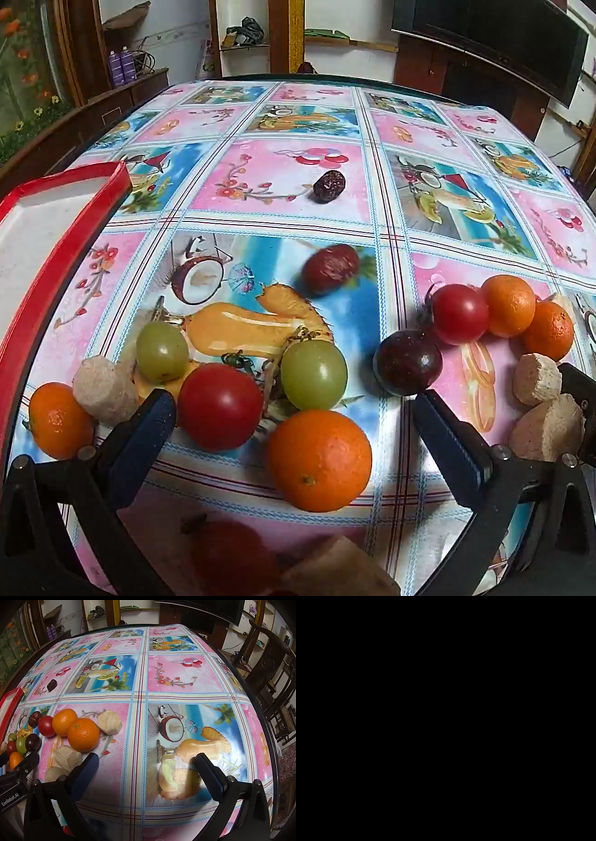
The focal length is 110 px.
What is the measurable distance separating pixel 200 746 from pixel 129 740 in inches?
3.04

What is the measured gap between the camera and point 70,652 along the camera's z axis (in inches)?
10.66

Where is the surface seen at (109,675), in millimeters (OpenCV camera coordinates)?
(-63, -80, 178)

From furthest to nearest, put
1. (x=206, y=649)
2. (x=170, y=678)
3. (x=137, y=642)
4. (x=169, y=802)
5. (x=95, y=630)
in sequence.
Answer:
(x=95, y=630), (x=137, y=642), (x=206, y=649), (x=170, y=678), (x=169, y=802)

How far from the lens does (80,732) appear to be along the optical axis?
0.305ft

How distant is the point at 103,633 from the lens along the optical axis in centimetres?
35.6

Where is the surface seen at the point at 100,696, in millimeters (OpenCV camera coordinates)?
(-67, -38, 153)

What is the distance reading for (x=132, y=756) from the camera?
111mm

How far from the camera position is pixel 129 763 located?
0.351 feet

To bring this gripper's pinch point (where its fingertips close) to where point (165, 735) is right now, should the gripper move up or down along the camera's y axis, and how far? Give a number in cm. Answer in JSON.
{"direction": "up", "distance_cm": 2.2}

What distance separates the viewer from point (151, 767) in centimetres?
10.5

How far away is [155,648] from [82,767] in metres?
0.274

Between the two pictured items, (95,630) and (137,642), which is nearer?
(137,642)

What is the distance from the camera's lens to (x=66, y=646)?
0.320 meters

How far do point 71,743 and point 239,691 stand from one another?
250 millimetres

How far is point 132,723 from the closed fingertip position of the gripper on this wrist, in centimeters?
4.0

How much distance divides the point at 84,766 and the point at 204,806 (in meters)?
0.117

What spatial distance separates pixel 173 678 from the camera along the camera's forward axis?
169 mm

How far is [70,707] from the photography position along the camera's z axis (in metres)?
0.143

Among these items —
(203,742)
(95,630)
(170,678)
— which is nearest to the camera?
(203,742)

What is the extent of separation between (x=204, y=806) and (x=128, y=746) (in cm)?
10.4

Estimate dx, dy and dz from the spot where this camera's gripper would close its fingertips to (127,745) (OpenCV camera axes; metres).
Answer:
(-0.021, -0.012, -0.012)

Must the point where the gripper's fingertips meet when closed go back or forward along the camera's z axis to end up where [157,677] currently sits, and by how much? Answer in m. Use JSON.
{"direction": "forward", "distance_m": 0.043}

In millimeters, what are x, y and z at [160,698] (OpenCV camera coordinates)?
(18, -32, 149)

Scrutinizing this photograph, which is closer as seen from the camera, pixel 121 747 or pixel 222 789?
pixel 222 789

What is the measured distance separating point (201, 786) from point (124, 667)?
215 mm

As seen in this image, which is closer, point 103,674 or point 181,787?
point 181,787
